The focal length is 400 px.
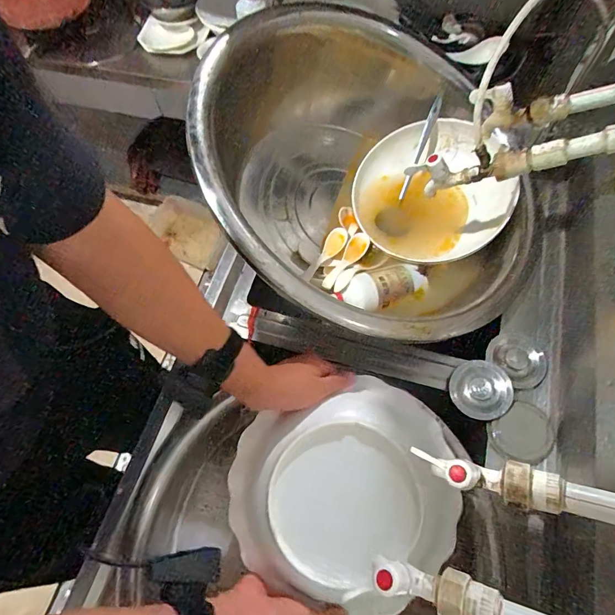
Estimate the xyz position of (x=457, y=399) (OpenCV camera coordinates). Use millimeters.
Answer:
(217, 133, 567)

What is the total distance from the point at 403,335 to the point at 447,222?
1.074ft

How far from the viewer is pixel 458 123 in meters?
0.755

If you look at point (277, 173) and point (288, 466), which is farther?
point (277, 173)

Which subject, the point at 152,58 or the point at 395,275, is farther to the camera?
the point at 152,58

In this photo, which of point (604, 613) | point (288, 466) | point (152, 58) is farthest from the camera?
point (152, 58)

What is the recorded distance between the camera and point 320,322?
62.7 cm

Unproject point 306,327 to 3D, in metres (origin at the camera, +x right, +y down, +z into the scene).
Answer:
(0.000, 0.032, 0.631)

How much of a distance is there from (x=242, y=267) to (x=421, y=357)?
1.086 ft

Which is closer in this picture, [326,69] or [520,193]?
[520,193]

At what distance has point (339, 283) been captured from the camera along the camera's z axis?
0.673m

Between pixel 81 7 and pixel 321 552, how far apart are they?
56.96 inches

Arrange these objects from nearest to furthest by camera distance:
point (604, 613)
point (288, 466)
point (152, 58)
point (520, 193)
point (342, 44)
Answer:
point (604, 613) → point (288, 466) → point (520, 193) → point (342, 44) → point (152, 58)

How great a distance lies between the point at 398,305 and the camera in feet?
2.192

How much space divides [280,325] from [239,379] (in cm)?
19.5

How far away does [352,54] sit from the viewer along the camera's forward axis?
768mm

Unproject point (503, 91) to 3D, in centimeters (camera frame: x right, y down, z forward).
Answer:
(28.8, -31.6, 57.5)

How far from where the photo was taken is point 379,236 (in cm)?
76.6

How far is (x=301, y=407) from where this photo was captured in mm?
496

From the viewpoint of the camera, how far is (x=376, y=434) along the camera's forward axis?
1.536 feet

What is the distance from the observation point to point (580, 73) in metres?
0.777

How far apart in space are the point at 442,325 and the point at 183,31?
1.212 metres

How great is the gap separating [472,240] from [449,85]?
0.318 metres
